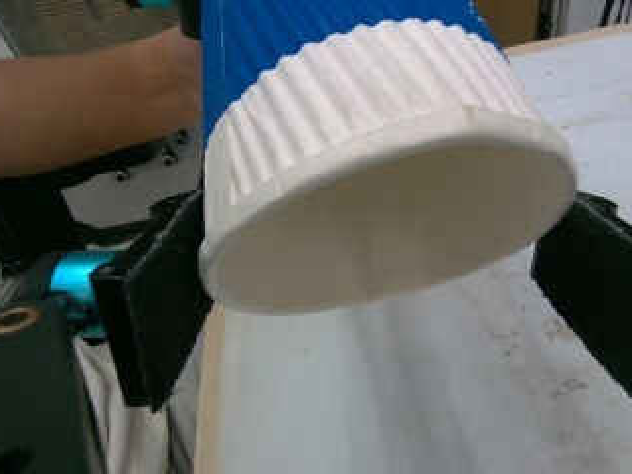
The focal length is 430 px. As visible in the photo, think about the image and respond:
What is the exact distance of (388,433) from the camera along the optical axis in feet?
0.61

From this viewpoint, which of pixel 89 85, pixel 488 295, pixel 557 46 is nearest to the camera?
pixel 488 295

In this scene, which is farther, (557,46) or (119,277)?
(557,46)

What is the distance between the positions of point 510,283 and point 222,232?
20.6 cm

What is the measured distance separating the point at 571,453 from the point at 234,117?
0.586ft

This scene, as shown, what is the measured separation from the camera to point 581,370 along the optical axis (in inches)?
7.39

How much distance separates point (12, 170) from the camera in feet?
1.19

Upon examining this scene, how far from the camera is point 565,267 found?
90 millimetres

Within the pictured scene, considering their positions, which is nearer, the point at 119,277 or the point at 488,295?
the point at 119,277

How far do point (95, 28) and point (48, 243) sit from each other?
6.918ft

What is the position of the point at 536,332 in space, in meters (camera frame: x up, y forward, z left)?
(-0.048, 0.208, -0.111)

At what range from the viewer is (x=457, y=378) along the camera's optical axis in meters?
0.20

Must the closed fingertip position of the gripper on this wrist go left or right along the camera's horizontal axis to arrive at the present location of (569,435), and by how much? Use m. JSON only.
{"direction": "right", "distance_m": 0.088}

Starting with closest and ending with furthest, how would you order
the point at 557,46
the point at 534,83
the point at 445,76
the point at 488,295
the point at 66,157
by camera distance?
the point at 445,76
the point at 488,295
the point at 66,157
the point at 534,83
the point at 557,46

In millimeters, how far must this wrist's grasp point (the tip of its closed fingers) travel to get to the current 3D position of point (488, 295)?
148

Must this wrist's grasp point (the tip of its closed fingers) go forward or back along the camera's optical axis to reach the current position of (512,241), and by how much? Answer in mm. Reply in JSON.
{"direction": "back", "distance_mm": 18}

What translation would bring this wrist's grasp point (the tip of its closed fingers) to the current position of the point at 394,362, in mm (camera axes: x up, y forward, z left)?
(-57, 102, -23)

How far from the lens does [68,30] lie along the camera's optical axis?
209.8 centimetres

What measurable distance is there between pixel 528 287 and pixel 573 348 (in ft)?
0.14

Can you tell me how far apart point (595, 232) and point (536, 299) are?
16.0 centimetres

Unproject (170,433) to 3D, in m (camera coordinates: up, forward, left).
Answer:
(-0.138, 0.308, 0.101)

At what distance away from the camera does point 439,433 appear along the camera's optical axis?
0.18m

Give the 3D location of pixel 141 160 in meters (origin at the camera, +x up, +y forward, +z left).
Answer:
(0.067, 0.387, 0.153)

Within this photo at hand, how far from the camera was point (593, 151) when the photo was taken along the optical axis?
0.32 metres

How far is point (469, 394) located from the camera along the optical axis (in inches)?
7.54

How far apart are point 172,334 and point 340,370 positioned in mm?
149

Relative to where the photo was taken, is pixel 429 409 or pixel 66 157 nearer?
pixel 429 409
